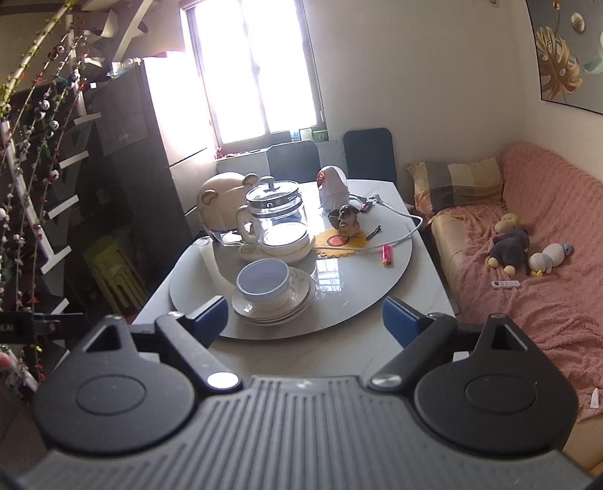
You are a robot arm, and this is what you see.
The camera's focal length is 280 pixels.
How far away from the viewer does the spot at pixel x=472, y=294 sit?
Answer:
Approx. 1068 millimetres.
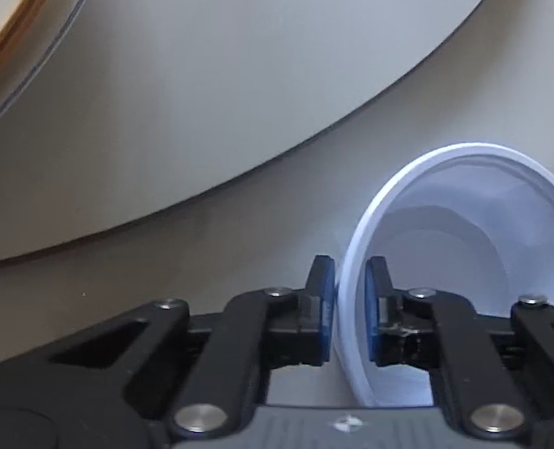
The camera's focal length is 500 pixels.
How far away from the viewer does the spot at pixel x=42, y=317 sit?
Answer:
Approx. 164 millimetres.
